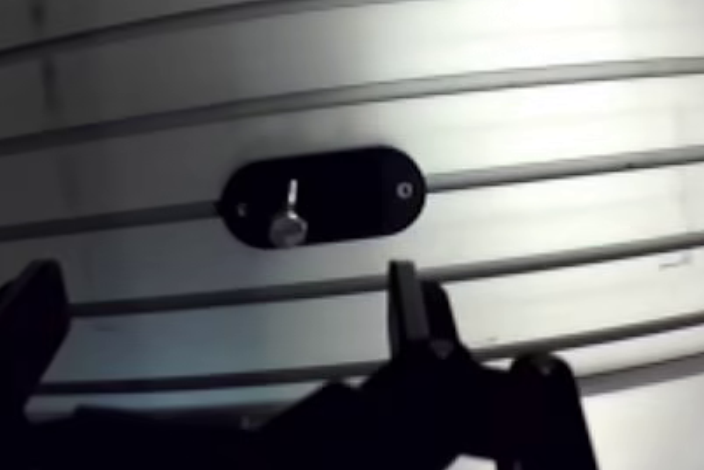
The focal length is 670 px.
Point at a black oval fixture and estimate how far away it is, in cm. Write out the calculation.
Position in the image: (331, 197)
Opposite edges: (220, 210), (423, 186)
Span in pixels = √((423 - 220)² + (210 - 186)²) = 204 px
Physical span ≈ 10.4 cm
Depth = focal length · physical span / span in pixels = 670 · 10.4 / 204 = 34.2 cm
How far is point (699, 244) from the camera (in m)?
0.354
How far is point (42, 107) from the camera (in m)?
0.341
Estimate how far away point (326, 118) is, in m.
0.341
